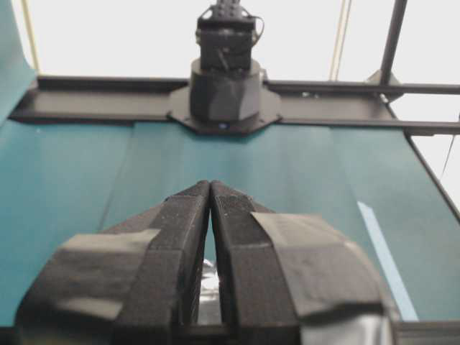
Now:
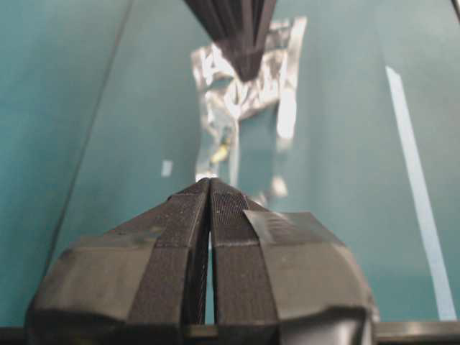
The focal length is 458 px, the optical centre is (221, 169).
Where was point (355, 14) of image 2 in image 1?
[322, 159]
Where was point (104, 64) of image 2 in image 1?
[96, 221]
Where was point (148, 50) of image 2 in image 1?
[137, 206]
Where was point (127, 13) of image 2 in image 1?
[117, 176]
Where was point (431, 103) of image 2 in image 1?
[405, 229]
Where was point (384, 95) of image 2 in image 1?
[359, 226]
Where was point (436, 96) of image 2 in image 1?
[408, 222]
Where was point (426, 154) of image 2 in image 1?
[408, 276]
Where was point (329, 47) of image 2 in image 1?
[302, 188]
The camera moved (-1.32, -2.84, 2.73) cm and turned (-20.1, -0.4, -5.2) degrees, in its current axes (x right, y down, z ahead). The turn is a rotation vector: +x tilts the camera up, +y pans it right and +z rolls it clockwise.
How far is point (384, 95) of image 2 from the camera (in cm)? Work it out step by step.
Same point in image 1: (359, 226)
Lens distortion: small
With the camera's turn undone = (359, 226) rotated by (20.1, 0.4, 5.2) degrees = (366, 76)
Disparity in y = 76 - 95 = -19 px
Pixels from centre = 76 - 169 = -93 px
Depth = (focal length * move down - pixels from centre * move ahead) / disparity = (458 * (-2.84) - (-93) * 2.73) / (-19) = (-1300.72 - (-253.89)) / (-19) = -1046.83 / (-19) = 55.1 cm
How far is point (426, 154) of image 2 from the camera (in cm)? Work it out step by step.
Same point in image 1: (408, 276)
Lens distortion: small
With the camera's turn undone = (408, 276) rotated by (20.1, 0.4, 5.2) degrees = (404, 130)
Disparity in y = 130 - 154 = -24 px
Pixels from centre = 130 - 169 = -39 px
Depth = (focal length * move down - pixels from centre * move ahead) / disparity = (458 * (-2.84) - (-39) * 2.73) / (-24) = (-1300.72 - (-106.47)) / (-24) = -1194.25 / (-24) = 49.8 cm
